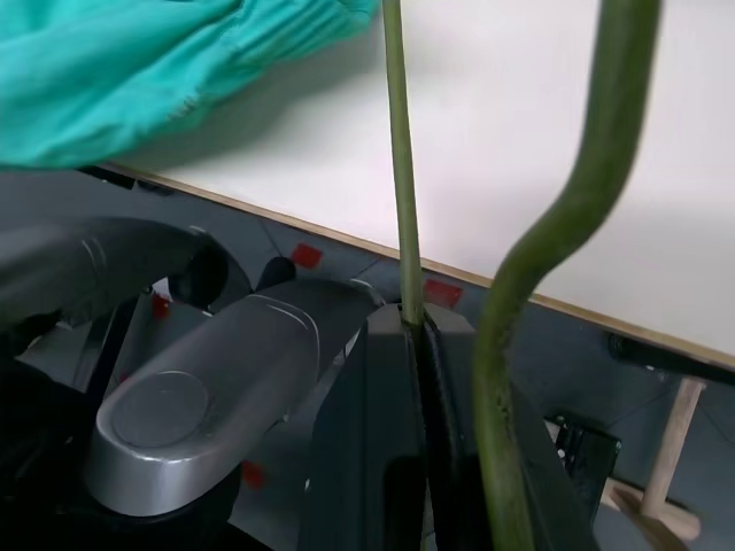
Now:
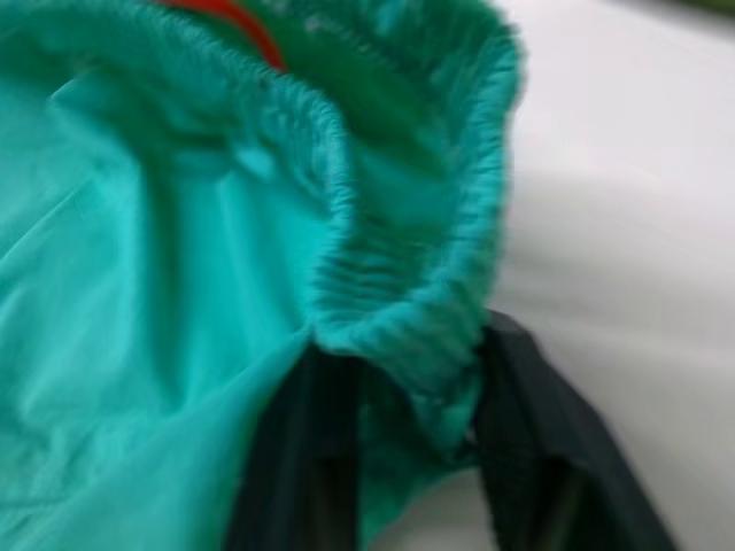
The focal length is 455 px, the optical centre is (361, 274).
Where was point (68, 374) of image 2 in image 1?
out of view
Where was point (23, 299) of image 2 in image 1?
out of view
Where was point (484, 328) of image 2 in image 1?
on the gripper
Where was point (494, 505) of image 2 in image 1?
on the gripper
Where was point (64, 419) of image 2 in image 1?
out of view
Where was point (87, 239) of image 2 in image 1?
out of view
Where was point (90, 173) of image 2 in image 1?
out of view
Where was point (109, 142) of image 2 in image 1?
out of view
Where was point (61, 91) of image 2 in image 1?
out of view
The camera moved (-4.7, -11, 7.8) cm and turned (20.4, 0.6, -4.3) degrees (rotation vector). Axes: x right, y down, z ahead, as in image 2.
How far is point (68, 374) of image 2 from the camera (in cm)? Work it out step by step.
Same point in image 1: out of view, so can't triangulate
Depth by eye ~ 11.8 cm
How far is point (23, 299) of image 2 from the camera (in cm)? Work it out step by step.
Same point in image 1: out of view, so can't triangulate
Depth by eye ~ 12.9 cm
